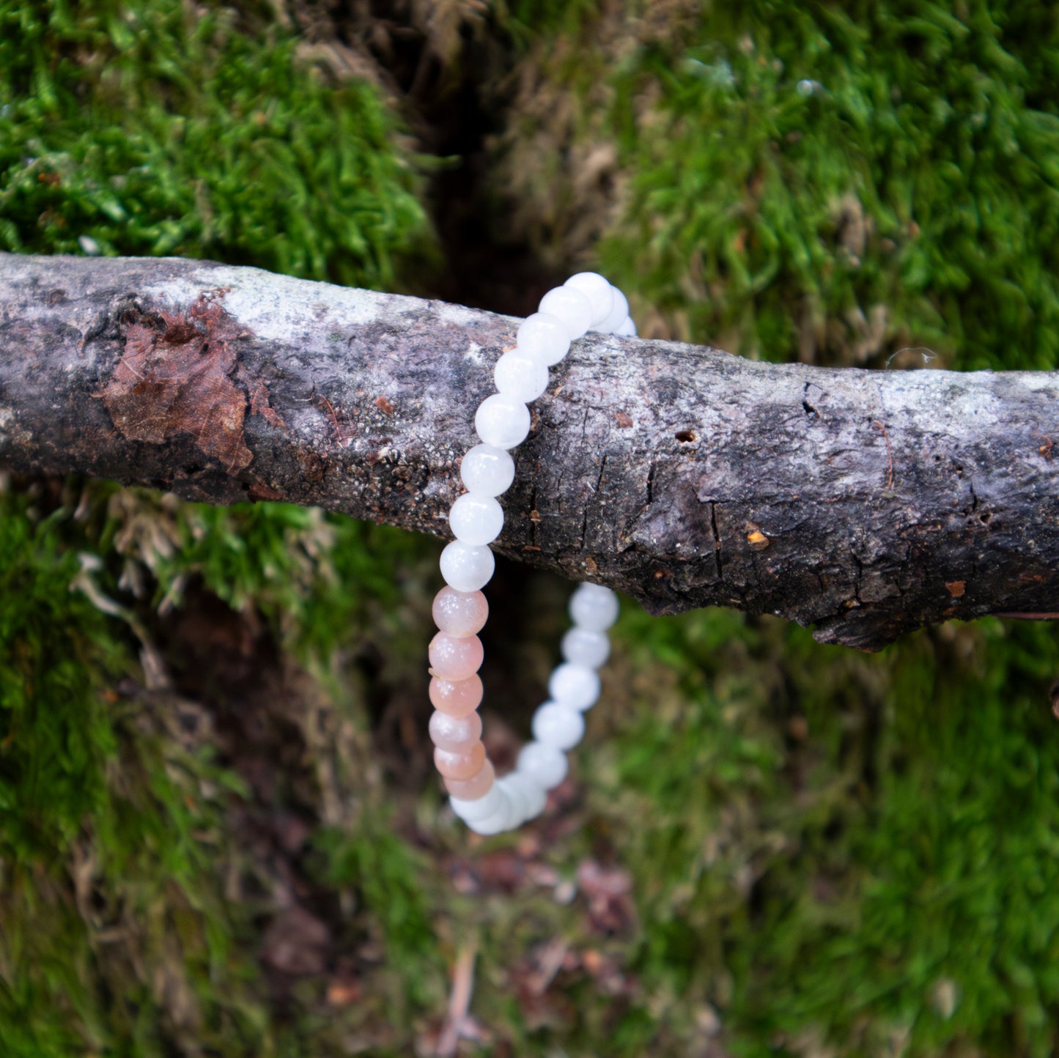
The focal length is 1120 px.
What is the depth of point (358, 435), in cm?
12.7
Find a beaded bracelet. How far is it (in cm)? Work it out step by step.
Position in the image: (476, 573)
Opposite edges: (488, 831), (547, 294)
Size in the image = sqrt((547 - 488)**2 + (831 - 294)**2) = 540 px
True size ~ 6.8 cm
Distance from the camera = focal length * true size / size in the image = 1120 * 6.8 / 540 = 14.1 cm
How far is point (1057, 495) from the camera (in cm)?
11.7
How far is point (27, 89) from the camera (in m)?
0.159
